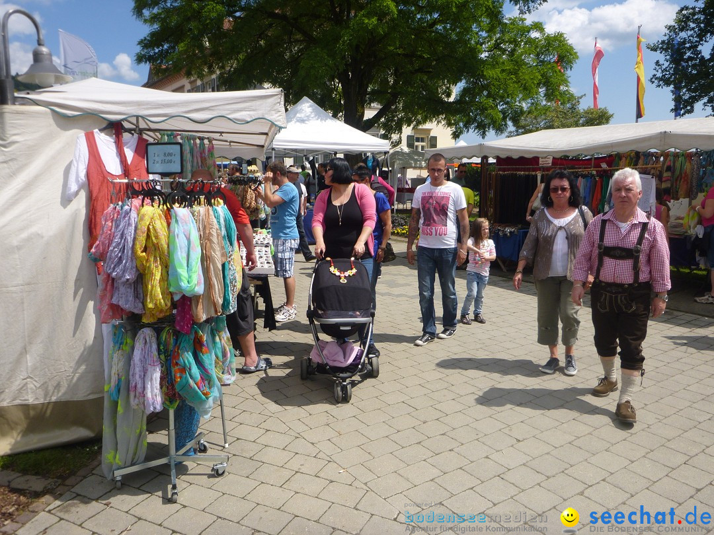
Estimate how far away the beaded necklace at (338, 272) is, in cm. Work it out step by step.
Opposite edges: (329, 270), (356, 270)
Actual span: about 24.0 cm
Apparent span = 356 - 329 = 27 px
Focal length: about 550 px
Depth = focal length * actual span / apparent span = 550 * 24.0 / 27 = 488.9 cm
